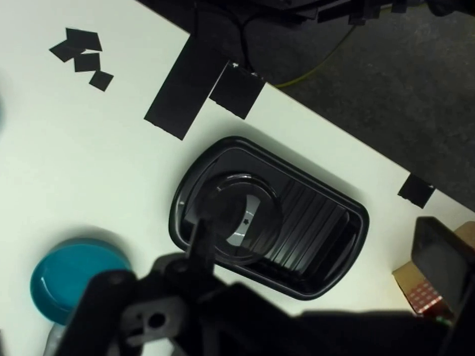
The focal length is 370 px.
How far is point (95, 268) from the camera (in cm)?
46.1
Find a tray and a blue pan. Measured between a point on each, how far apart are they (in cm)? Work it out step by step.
Tray: pixel (314, 221), depth ≈ 47.8 cm
Blue pan: pixel (74, 276), depth ≈ 45.9 cm
Difference in the image plane ≈ 31.1 cm
Depth difference = 47.8 - 45.9 = 1.9 cm
Total distance = √(difference in the image plane² + depth difference²) = √(31.1² + 1.9²) = 31.2 cm
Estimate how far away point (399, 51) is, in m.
1.210
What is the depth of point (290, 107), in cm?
44.3
